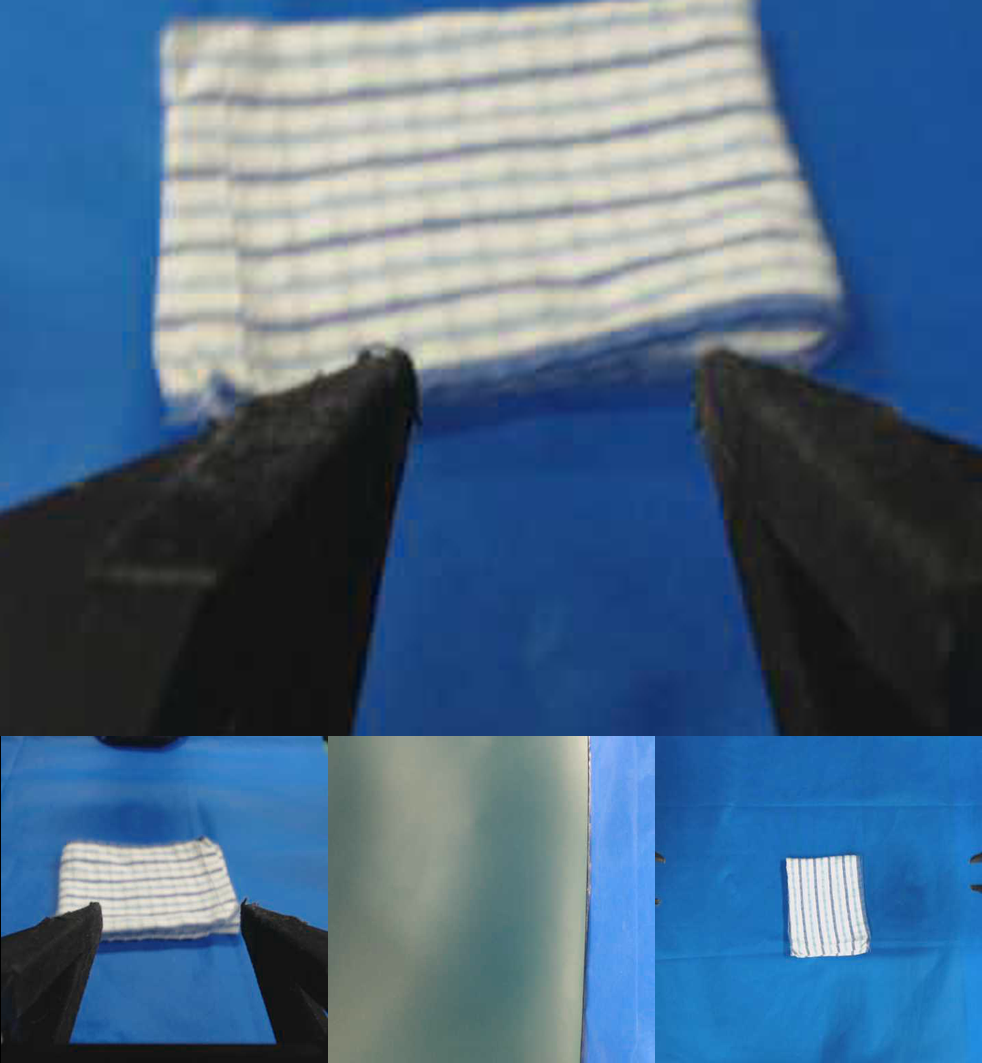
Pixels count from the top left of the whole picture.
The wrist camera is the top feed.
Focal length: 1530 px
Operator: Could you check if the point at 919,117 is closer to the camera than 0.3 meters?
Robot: No
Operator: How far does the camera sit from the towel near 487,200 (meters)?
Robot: 0.428 meters
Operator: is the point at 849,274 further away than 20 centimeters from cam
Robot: Yes
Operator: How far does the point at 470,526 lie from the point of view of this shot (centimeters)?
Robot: 38.0 centimeters
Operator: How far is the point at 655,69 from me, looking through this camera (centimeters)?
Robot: 45.2 centimeters
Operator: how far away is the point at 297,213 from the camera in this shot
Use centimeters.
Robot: 42.7 centimeters
